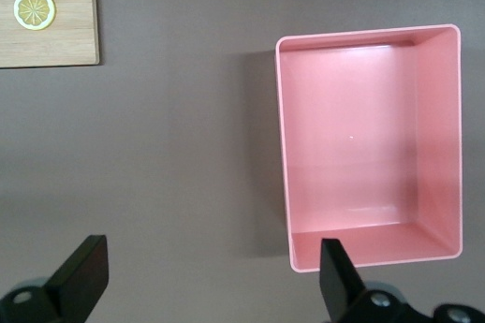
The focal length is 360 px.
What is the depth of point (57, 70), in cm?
56.1
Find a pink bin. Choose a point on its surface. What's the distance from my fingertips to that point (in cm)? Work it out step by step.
Where the fingertips would meet: at (217, 244), depth ≈ 16.4 cm
Pink bin: at (371, 97), depth ≈ 57.6 cm
Forward = object depth − fingertip depth = 57.6 − 16.4 = 41.2 cm
Right of the fingertips ≈ 21.8 cm
Down from the fingertips ≈ -8.4 cm
Total distance = √(forward² + right² + down²) = √(41.2² + 21.8² + (-8.4)²) = 47.4 cm
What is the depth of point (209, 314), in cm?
60.7
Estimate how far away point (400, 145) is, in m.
0.585
